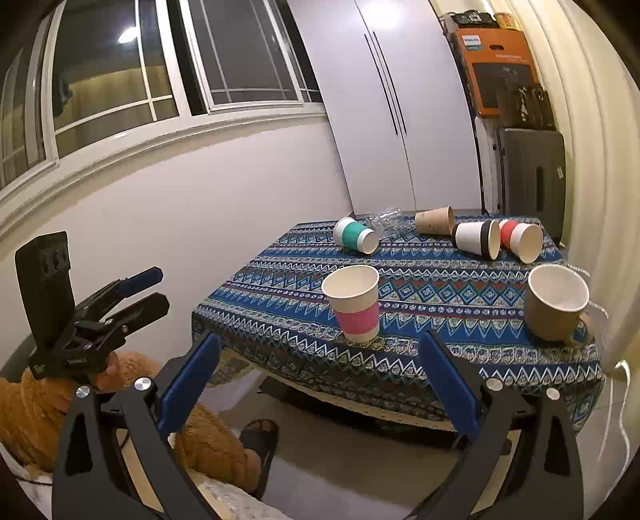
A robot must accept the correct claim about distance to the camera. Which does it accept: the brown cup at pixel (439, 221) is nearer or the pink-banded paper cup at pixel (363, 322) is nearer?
The pink-banded paper cup is nearer
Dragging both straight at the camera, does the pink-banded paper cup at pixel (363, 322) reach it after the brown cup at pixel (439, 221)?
No
